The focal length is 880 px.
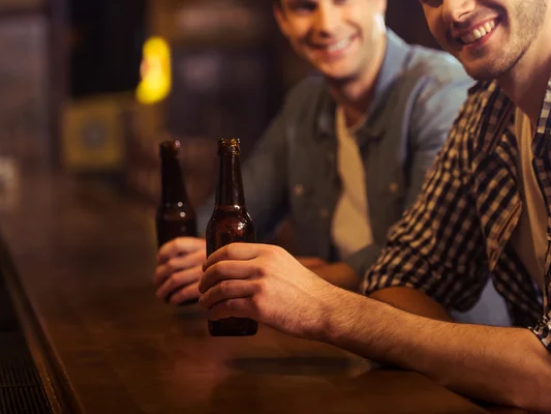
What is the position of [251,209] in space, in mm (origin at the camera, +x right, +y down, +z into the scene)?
(-60, 6, 2214)

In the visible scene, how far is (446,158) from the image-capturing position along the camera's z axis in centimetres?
159

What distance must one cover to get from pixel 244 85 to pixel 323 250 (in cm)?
661

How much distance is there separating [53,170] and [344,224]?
448 cm

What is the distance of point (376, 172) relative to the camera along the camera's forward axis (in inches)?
77.8

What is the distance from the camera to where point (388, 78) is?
201cm

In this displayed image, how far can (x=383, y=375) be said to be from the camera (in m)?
1.09

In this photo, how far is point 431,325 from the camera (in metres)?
1.12

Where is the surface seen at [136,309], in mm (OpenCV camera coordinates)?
(-244, 181, 1553)

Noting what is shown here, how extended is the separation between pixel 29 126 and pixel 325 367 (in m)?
6.27

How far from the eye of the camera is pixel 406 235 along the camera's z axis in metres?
1.60

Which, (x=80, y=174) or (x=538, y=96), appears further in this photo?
(x=80, y=174)

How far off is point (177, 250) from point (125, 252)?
819 mm

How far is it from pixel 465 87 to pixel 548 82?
2.17 feet

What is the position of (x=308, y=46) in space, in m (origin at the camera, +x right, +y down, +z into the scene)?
(0.08, -0.37, 2.01)

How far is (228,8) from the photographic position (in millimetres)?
8693

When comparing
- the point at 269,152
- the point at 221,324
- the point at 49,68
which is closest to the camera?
the point at 221,324

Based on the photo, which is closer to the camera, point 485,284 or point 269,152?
point 485,284

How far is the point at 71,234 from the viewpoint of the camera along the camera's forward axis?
265 centimetres

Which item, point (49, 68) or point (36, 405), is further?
point (49, 68)

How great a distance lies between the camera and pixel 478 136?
1491 mm

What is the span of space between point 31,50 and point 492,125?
6.20 metres

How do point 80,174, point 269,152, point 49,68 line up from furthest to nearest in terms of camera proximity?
point 49,68 > point 80,174 > point 269,152
